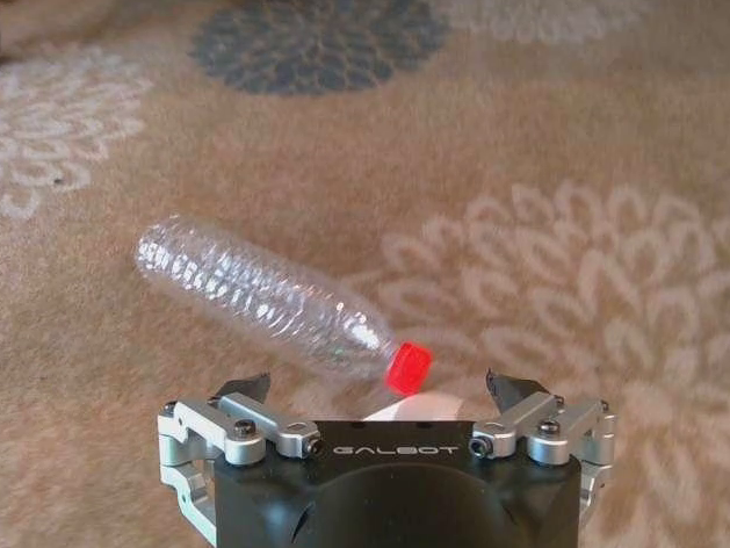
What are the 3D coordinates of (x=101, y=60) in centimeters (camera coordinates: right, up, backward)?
(-37.4, 30.2, -63.3)

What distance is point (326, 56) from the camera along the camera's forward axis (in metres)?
0.622

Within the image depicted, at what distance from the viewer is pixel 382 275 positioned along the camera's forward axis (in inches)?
14.94

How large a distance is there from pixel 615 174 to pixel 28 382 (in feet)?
1.763

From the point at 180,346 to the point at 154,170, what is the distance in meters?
0.226

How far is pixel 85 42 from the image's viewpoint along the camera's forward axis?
67.4 centimetres

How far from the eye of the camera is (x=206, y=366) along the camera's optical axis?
12.90 inches

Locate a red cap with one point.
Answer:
(409, 367)

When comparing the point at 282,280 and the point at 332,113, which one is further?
the point at 332,113

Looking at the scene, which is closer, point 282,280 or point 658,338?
point 282,280

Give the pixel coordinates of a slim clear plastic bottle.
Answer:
[265, 300]

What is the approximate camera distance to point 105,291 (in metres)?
0.372

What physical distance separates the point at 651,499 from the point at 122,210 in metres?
0.478

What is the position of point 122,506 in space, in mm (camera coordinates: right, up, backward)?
(-148, -142, -270)

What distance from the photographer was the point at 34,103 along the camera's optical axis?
56.7 cm

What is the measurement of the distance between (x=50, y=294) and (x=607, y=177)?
0.518 meters

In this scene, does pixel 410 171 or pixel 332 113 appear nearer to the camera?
pixel 410 171

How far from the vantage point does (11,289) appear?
1.235 ft

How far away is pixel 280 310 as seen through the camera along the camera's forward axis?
294mm
